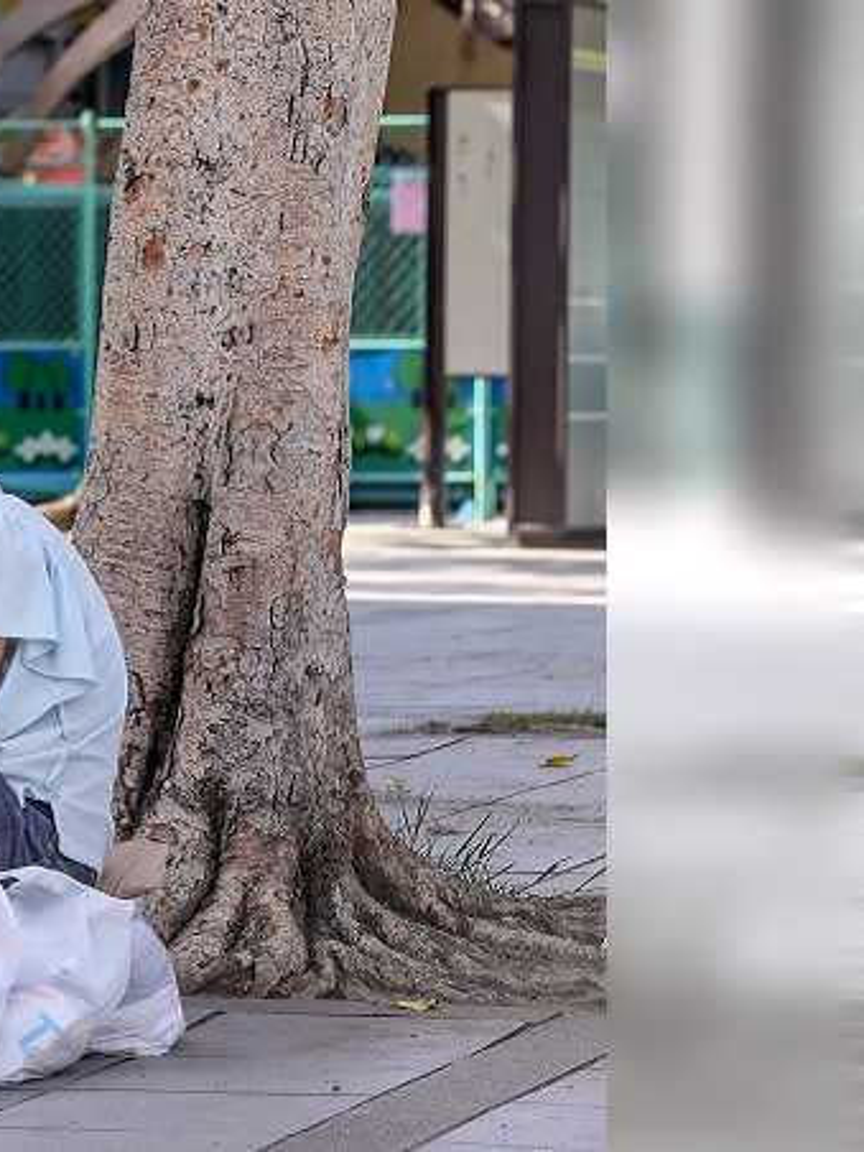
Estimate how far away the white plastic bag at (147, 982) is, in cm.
1114.5
